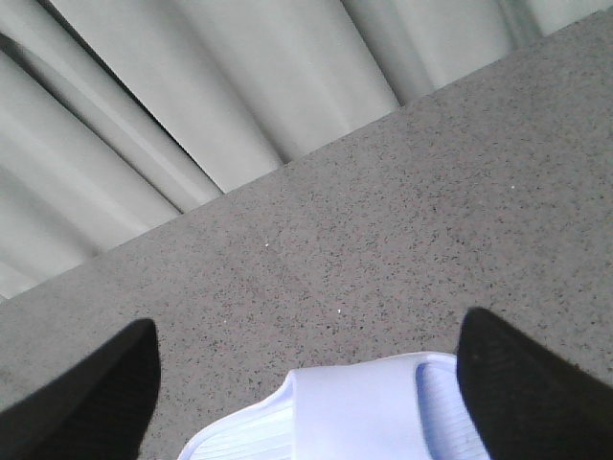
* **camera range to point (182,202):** 67 cm
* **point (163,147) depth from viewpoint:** 60 cm
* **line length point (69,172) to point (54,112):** 9 cm
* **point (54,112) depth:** 58 cm
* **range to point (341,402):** 28 cm
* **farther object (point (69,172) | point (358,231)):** point (69,172)
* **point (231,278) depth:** 51 cm
